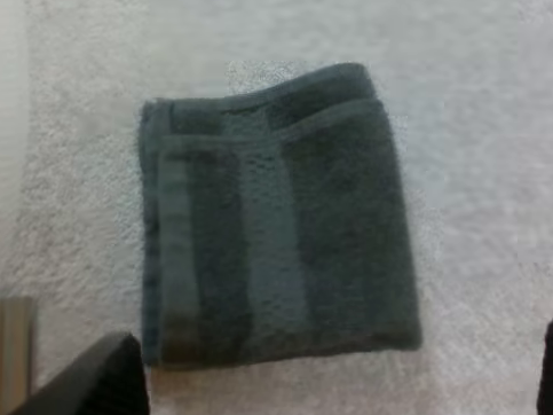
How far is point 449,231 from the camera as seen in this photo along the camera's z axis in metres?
0.388

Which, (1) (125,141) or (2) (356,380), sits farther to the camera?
(1) (125,141)

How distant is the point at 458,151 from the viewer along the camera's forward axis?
39.9cm

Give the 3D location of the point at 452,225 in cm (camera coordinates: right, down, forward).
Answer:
(9.9, 1.0, 38.9)

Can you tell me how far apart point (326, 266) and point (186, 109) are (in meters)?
0.120

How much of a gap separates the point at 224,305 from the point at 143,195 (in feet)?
0.278

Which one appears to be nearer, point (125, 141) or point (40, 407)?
point (40, 407)

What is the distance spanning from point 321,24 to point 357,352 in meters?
0.196

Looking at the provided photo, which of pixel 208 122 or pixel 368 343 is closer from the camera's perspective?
pixel 368 343

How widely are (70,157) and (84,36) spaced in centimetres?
7.7

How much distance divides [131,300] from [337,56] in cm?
18.5

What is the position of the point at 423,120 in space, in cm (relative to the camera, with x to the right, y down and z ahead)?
(8.6, -5.1, 40.5)

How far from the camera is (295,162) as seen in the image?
0.381 meters

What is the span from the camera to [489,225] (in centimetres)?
38.7

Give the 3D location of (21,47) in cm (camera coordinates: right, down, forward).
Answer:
(-15.2, -9.5, 42.8)

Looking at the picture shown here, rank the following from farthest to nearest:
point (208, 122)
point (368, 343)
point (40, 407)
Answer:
point (208, 122) > point (368, 343) > point (40, 407)

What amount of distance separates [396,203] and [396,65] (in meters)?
0.096

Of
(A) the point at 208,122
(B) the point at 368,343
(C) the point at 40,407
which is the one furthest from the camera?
(A) the point at 208,122

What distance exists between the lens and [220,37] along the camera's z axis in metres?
0.425

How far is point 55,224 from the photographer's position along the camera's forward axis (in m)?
0.398

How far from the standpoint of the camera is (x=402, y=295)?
1.157 feet

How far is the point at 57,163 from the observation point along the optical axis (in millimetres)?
407

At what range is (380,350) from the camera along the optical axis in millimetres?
350
